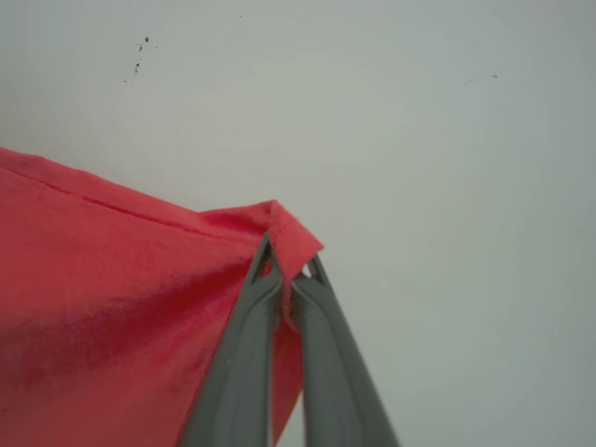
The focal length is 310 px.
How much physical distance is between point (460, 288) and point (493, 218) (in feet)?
0.309

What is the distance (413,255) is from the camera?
15.18 inches

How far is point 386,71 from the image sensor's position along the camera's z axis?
0.361m

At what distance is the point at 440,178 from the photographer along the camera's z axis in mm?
374

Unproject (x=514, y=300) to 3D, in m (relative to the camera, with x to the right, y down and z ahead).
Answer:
(0.263, 0.093, 0.378)

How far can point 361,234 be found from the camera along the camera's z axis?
394 millimetres

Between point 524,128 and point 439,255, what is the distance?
174mm

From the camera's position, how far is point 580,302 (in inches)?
14.41

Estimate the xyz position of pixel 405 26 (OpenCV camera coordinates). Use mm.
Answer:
(125, -230, 354)

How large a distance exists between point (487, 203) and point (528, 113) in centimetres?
11.0

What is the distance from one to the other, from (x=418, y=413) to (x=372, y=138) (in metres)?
0.368

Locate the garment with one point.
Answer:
(41, 260)

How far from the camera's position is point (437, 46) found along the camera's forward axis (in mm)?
350

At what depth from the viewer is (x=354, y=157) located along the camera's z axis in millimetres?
385

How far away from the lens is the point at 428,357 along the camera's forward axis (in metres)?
0.403
